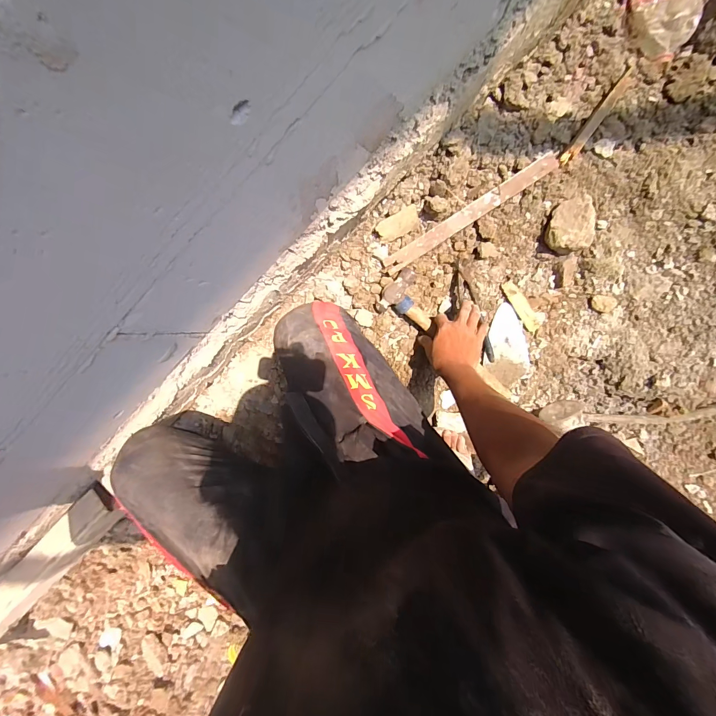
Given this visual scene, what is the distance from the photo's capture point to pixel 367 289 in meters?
0.707

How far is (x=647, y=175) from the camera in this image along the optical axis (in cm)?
68.0

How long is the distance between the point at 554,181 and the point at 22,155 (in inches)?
31.01

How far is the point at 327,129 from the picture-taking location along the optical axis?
36.3 centimetres

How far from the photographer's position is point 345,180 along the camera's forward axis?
499 mm

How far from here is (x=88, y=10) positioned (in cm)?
15.8

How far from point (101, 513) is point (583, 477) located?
0.735 meters

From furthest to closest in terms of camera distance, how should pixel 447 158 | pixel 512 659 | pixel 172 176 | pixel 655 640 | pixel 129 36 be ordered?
pixel 447 158
pixel 172 176
pixel 129 36
pixel 512 659
pixel 655 640

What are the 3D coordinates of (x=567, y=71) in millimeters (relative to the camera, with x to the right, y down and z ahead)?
(392, -536, 670)

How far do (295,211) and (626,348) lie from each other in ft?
2.370

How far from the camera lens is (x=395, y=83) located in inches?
16.05

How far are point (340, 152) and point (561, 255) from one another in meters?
0.546

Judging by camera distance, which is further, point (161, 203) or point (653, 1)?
point (653, 1)

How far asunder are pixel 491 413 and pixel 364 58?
392 mm

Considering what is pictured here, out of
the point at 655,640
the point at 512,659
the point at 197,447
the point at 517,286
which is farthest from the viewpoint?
the point at 517,286

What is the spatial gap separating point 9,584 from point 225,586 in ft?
1.729

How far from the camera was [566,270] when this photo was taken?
74.2 cm

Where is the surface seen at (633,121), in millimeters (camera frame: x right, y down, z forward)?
(513, -440, 666)

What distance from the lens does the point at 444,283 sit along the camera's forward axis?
73.8 centimetres

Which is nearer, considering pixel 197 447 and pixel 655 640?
pixel 655 640

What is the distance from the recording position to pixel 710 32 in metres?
0.633

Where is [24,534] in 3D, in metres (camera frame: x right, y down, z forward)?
(-0.562, 0.296, 0.603)

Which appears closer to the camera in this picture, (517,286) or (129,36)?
(129,36)
